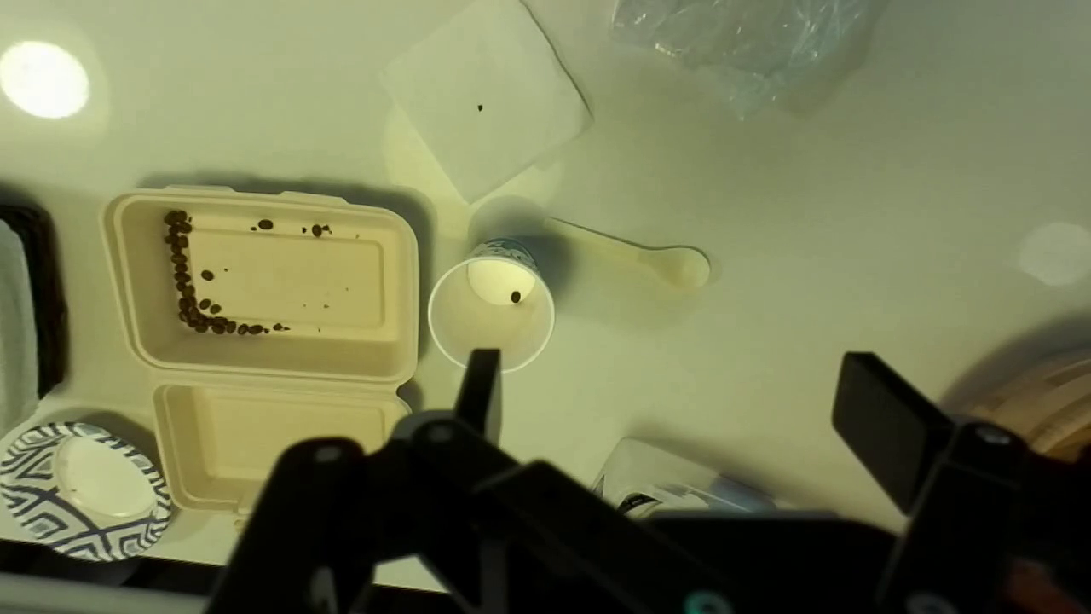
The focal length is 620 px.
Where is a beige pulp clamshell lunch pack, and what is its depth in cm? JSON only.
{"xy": [281, 372], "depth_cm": 53.1}
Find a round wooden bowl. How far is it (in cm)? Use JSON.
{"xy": [1048, 409], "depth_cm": 46.9}
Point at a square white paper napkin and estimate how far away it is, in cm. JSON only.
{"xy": [494, 106], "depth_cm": 49.0}
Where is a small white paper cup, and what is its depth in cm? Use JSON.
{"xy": [468, 319], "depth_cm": 49.0}
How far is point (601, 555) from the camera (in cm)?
7.8
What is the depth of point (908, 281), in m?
0.542
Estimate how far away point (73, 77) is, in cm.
48.5
